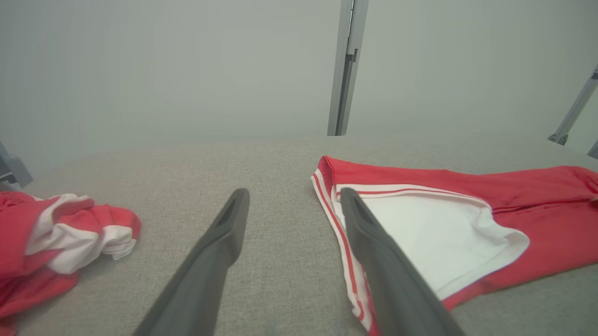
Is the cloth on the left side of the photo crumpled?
Yes, the cloth on the left is bunched up and crumpled.
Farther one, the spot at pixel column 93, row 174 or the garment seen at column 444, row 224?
the spot at pixel column 93, row 174
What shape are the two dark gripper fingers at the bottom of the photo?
They are long and narrow, with rounded tips.
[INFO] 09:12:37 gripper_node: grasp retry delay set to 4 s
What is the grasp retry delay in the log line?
4 s
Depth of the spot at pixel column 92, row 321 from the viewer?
154 mm
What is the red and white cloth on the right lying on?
It is lying on a flat grey surface.
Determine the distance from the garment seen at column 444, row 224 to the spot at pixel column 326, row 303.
141 mm
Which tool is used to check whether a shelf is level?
A spirit level
